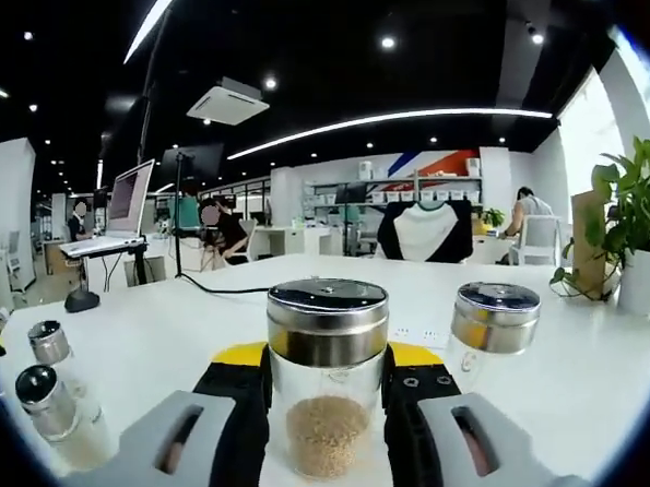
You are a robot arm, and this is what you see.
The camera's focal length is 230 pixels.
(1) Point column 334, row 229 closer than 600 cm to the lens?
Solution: yes
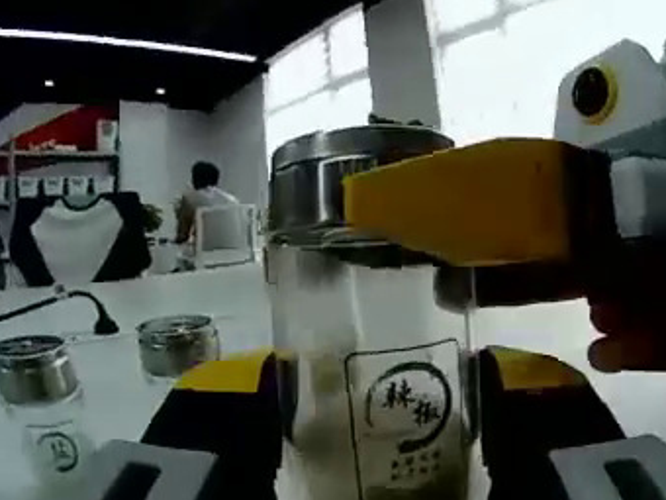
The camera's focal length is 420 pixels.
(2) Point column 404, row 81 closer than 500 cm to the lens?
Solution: yes
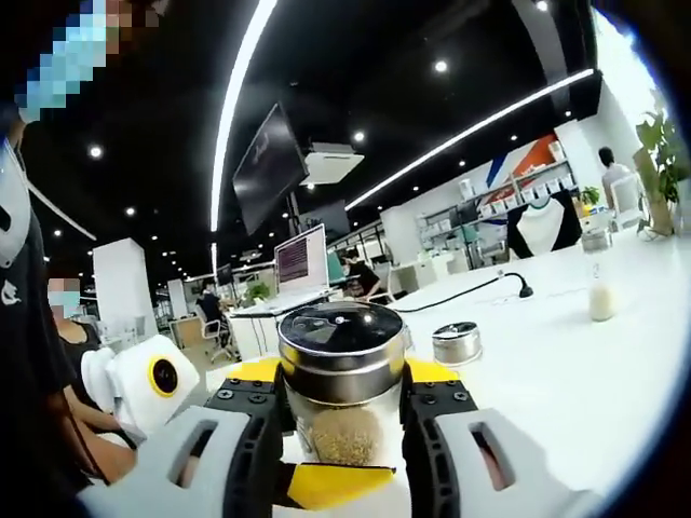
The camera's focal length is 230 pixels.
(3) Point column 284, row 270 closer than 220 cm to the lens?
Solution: yes
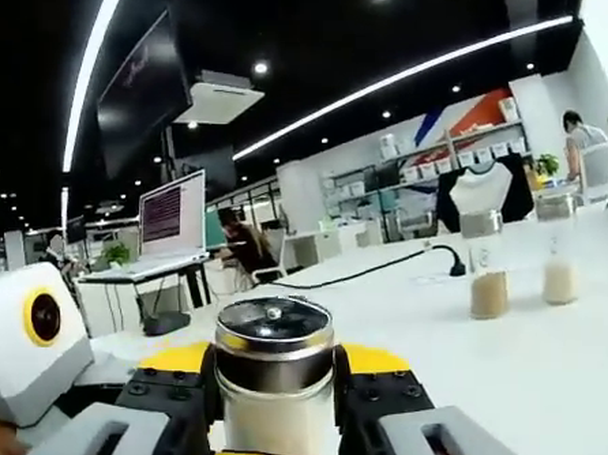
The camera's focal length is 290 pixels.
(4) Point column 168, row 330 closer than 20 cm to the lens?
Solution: no
